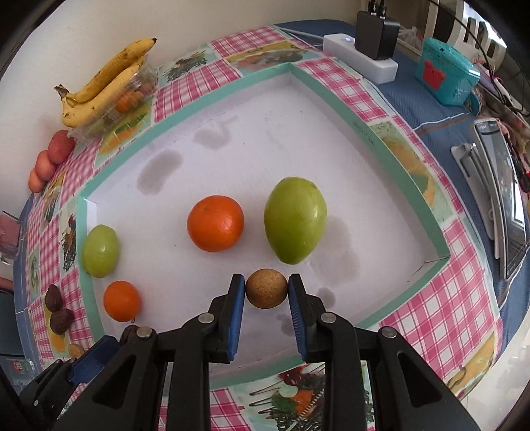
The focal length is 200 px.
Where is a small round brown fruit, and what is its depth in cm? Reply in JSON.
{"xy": [265, 287], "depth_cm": 11.3}
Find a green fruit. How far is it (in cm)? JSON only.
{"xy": [295, 214], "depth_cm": 11.3}
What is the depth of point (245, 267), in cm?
14.4
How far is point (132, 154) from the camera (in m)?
0.180
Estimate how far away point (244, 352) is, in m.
0.128
